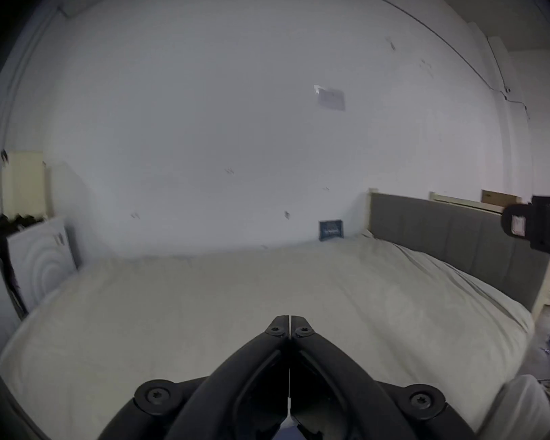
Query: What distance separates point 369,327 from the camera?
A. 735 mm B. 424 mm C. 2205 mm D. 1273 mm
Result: B.
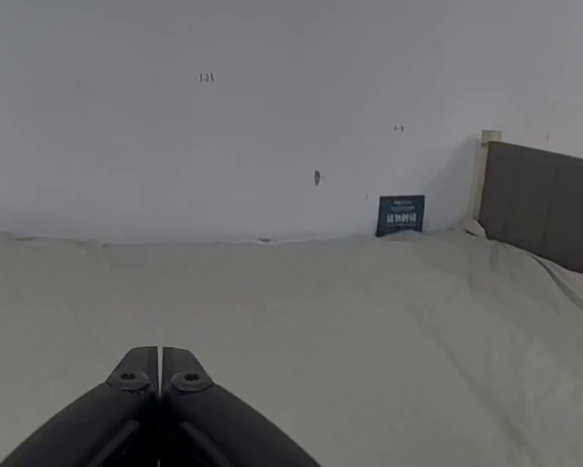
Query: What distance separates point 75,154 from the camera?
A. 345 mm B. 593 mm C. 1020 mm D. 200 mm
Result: C.
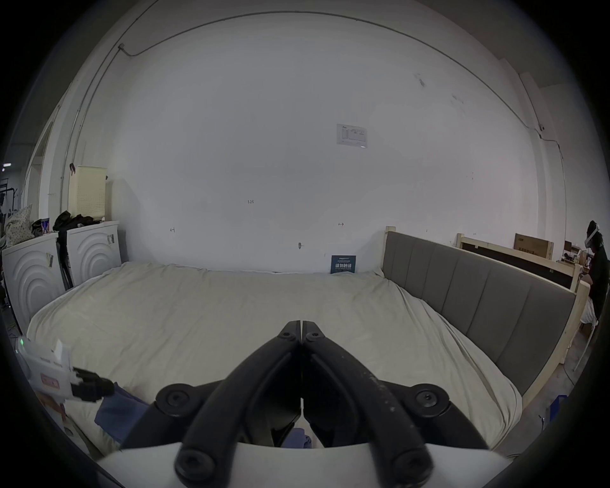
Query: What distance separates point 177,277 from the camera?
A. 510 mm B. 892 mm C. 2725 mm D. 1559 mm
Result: B.
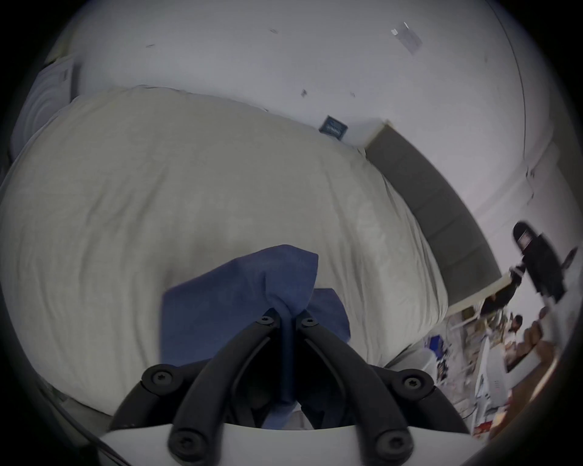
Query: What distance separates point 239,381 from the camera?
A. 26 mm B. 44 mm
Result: B.
